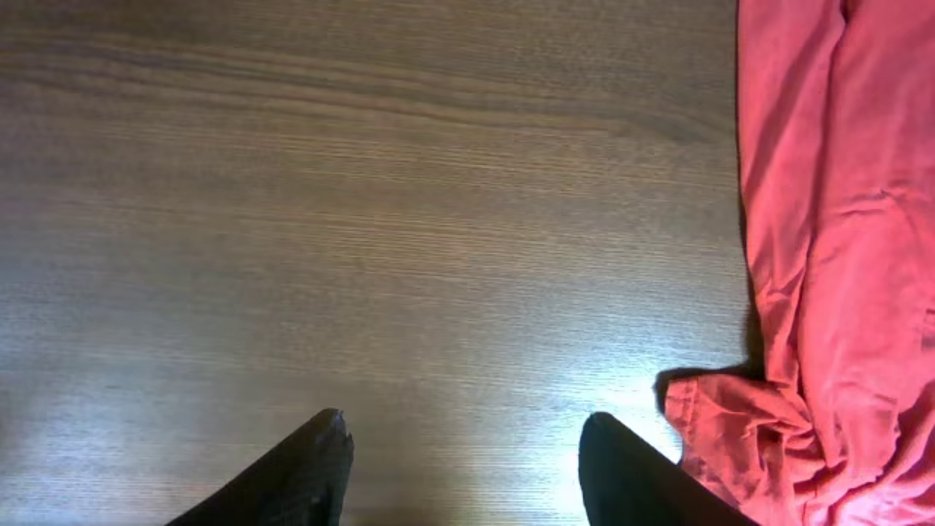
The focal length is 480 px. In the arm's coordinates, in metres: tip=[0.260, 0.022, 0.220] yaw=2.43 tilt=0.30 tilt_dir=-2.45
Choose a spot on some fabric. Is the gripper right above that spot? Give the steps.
Fabric: at (810, 443)
Where the gripper would land: (447, 269)
Gap right in the image: about 0.249 m
Gap up in the image: about -0.116 m
Image right, in the arm's axes = (cos(yaw), sin(yaw)) = (cos(2.43), sin(2.43)) = (-0.757, 0.653)
Image up, in the arm's axes = (-sin(yaw), cos(yaw)) = (-0.653, -0.757)
Move = gap right * image right + gap up * image up = 0.249 * (-0.757, 0.653) + (-0.116) * (-0.653, -0.757) = (-0.113, 0.250) m
Goal = tip + move = (0.260, 0.022) + (-0.113, 0.250) = (0.147, 0.272) m
Length of the move = sqrt((-0.113)^2 + 0.250^2) = 0.274 m
Lined up (within 0.02 m)? 0.274 >= 0.02, so no
